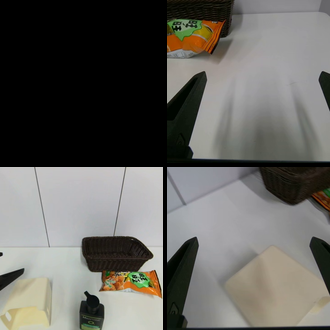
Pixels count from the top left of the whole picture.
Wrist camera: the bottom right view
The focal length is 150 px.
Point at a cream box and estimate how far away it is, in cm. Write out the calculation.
Position in the image: (277, 286)
Edges: (252, 259), (301, 320)
Size in the image = √((301 - 252)² + (320 - 259)²) = 78 px
Real size ≈ 10.7 cm
Depth = focal length · real size / size in the image = 150 · 10.7 / 78 = 20.6 cm
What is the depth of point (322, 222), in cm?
37.8
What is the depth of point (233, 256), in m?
0.352
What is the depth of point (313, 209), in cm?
40.6
